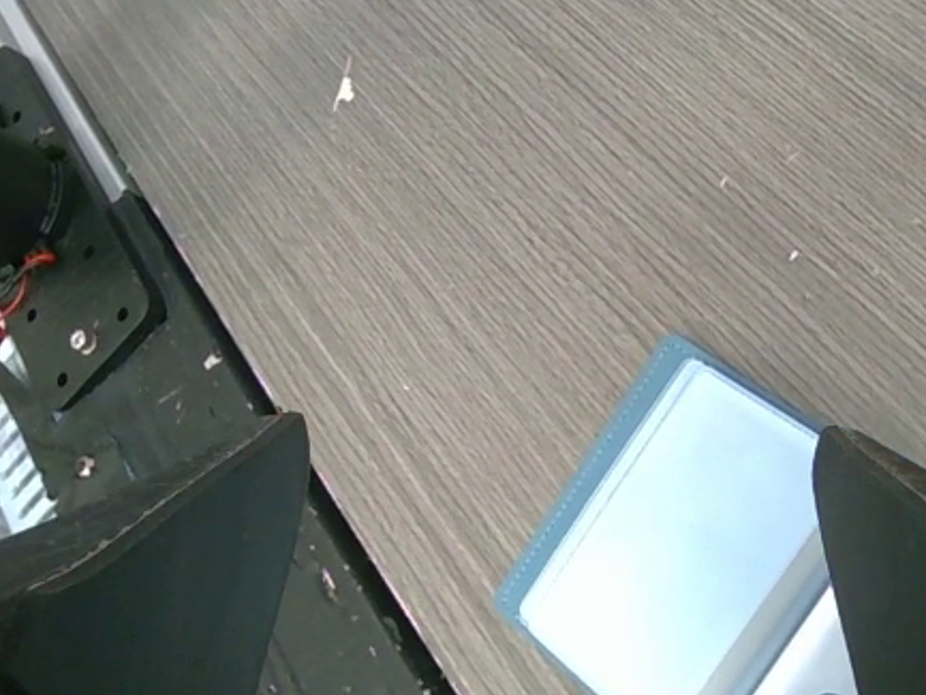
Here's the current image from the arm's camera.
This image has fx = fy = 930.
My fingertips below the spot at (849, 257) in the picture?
yes
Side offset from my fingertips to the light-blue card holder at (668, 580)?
right 31 mm
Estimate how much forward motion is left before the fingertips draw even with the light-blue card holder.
32 mm
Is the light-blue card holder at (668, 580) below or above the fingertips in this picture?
below
